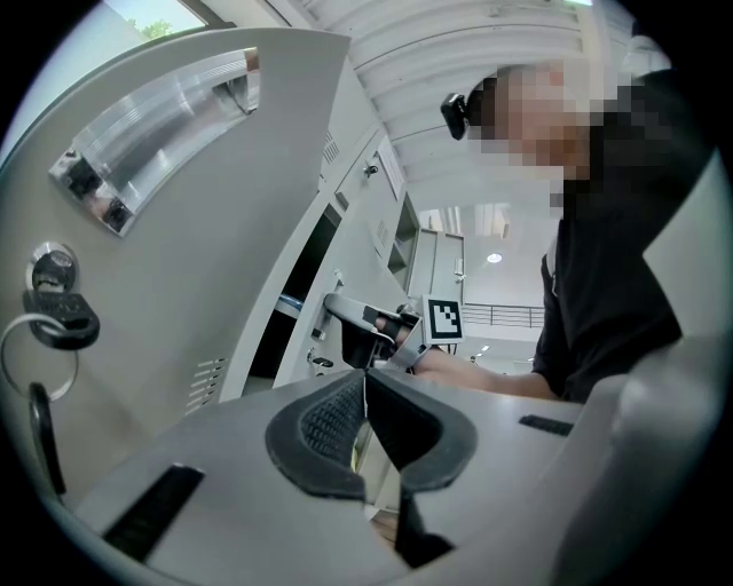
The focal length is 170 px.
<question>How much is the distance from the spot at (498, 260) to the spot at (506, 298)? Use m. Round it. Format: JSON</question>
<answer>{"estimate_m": 1.34}</answer>
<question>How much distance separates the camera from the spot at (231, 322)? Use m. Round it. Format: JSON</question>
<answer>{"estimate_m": 0.17}</answer>
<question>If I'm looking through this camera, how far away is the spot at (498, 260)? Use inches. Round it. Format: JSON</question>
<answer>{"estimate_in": 192}</answer>
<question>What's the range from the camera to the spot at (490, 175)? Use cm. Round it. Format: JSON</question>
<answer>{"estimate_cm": 128}</answer>
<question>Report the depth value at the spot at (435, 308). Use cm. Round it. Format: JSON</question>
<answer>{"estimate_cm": 21}</answer>
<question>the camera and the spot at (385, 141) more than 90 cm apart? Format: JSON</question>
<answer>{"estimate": false}</answer>
